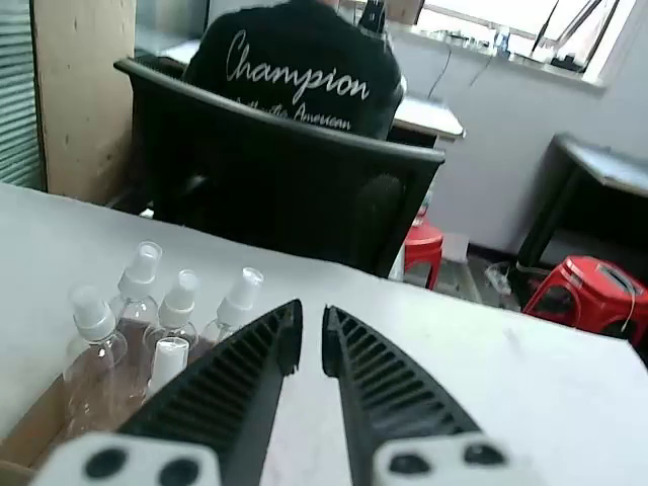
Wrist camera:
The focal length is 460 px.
For the spot at pixel x=254, y=263 versus the spot at pixel x=524, y=94, closer to the camera is the spot at pixel x=254, y=263.
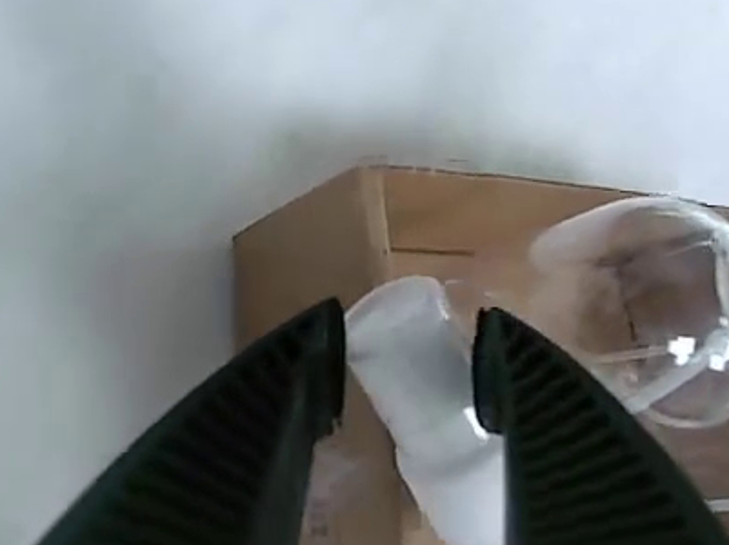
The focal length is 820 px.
For the spot at pixel x=386, y=117 versus the spot at pixel x=117, y=140, closer to the camera is the spot at pixel x=117, y=140.
